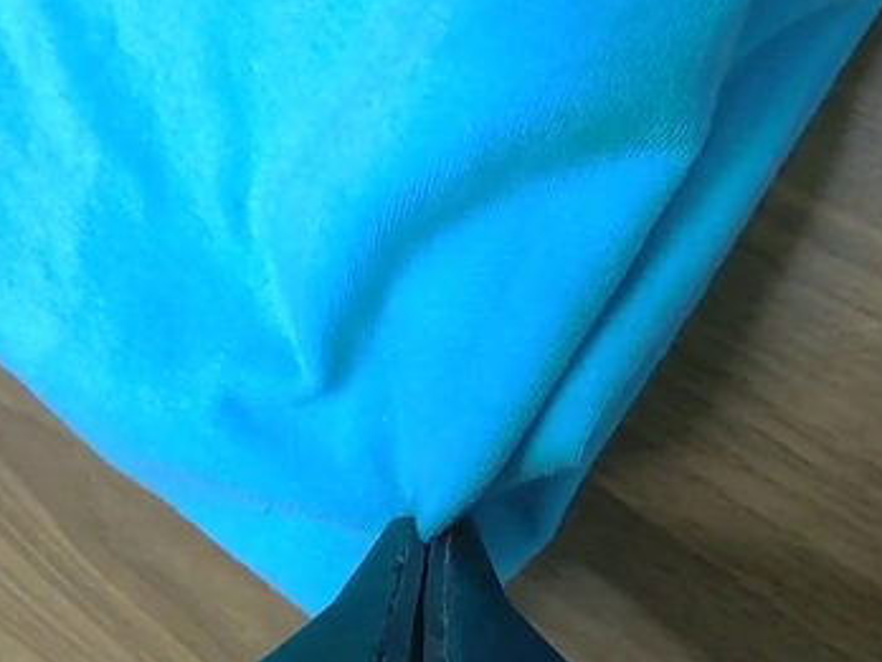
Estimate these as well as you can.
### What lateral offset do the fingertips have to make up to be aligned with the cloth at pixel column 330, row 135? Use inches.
Just about 0.5 in left.

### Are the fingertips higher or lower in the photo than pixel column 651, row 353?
The fingertips are lower in the photo.

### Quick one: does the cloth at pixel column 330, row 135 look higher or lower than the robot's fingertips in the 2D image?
The cloth at pixel column 330, row 135 is higher in the 2D image.

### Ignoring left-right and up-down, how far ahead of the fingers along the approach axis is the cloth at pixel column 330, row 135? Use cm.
Looks like 2.9 cm.

